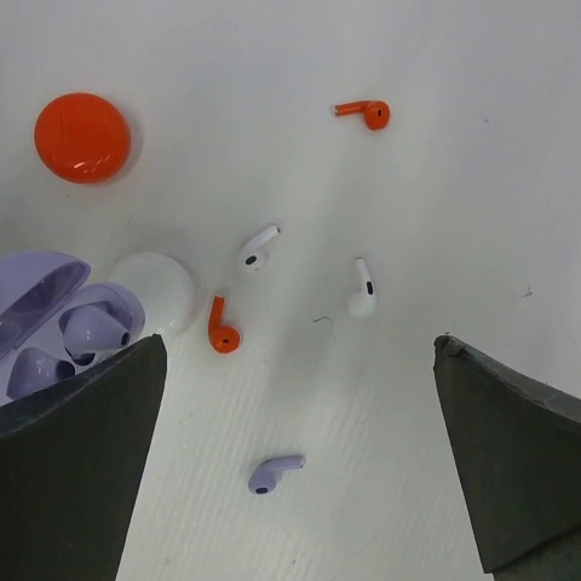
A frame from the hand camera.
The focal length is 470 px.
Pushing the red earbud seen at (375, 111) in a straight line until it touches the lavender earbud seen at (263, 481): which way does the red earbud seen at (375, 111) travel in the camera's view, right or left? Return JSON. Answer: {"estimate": "left"}
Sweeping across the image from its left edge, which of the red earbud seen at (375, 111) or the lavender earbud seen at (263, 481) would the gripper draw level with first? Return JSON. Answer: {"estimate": "the lavender earbud"}
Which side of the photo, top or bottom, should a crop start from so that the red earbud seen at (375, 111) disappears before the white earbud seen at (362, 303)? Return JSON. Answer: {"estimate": "top"}
